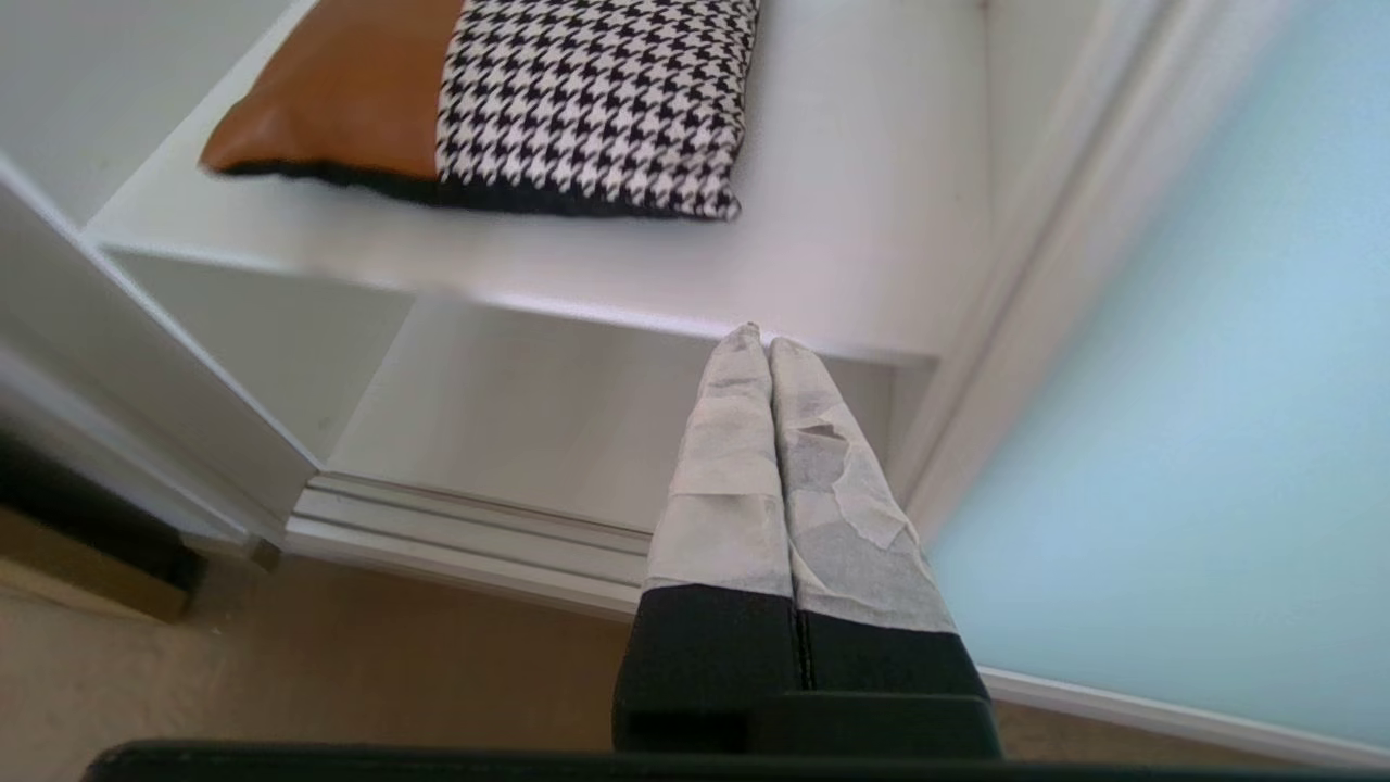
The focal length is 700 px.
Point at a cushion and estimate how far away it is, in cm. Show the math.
Location: (552, 106)
Endpoints: (249, 93), (743, 110)
Span in the image = √((743 − 249)² + (110 − 93)²) = 494 px
Physical span ≈ 40.3 cm
Distance from the camera = focal length × physical span ÷ span in the image = 700 × 40.3 ÷ 494 = 57.1 cm
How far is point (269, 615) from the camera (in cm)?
100.2
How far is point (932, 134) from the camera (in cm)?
65.7
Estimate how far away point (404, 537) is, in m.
0.983
